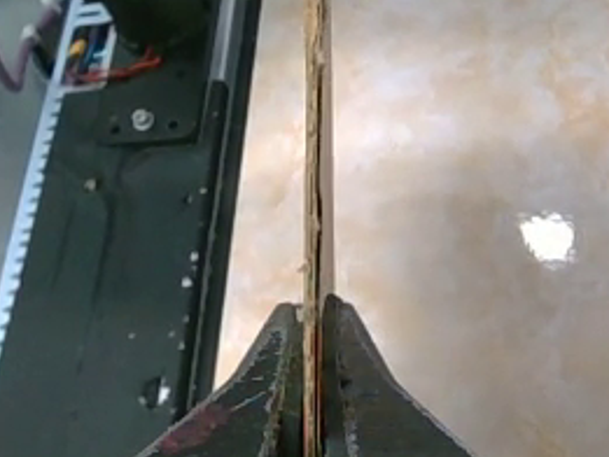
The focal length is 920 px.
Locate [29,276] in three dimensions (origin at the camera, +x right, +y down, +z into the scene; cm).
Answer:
(-16.8, 2.9, 56.7)

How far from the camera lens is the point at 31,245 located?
0.577 metres

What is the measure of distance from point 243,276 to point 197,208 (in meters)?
0.057

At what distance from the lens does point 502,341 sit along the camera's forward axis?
475 millimetres

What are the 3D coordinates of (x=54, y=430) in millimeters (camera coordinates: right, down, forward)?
(-138, 112, 516)

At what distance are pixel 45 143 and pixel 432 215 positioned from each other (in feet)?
0.876

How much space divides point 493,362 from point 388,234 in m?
0.096

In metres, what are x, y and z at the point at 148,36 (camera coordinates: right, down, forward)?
(-0.102, -0.126, 0.600)

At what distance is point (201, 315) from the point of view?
1.742 ft

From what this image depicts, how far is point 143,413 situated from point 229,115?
0.197 metres

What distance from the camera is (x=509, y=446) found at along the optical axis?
1.478 ft

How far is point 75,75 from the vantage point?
63.4 centimetres

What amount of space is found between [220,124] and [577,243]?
0.236 m

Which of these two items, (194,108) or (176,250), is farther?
(194,108)

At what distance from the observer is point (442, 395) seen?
1.549 feet

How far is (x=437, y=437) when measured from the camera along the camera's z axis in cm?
9.3

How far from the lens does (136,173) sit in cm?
58.2

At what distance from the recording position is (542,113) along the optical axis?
52.8cm

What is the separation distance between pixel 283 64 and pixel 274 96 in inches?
1.01

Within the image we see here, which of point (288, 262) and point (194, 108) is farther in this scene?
point (194, 108)
